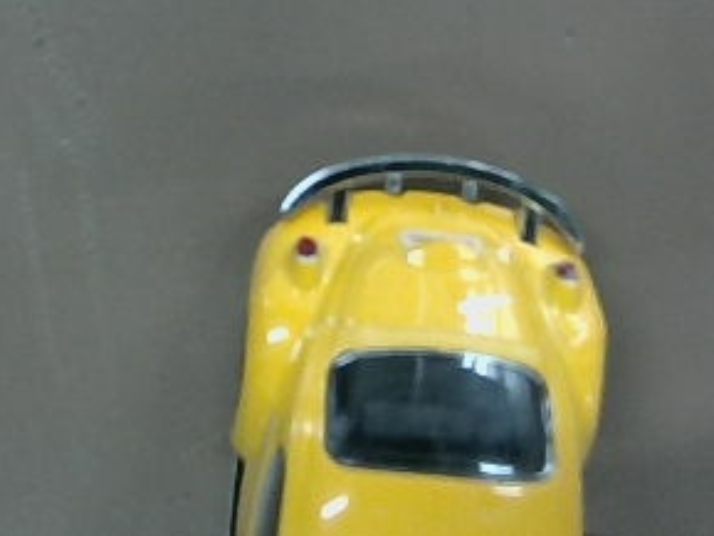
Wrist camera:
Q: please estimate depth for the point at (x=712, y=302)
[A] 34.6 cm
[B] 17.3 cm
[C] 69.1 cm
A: B
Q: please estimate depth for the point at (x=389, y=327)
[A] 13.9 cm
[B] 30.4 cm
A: A
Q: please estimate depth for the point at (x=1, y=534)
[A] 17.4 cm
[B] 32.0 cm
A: A
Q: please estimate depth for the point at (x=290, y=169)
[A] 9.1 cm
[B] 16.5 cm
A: B
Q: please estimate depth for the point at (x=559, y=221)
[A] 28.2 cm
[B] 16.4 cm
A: B
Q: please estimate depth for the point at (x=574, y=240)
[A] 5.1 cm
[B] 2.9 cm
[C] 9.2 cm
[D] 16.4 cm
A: D
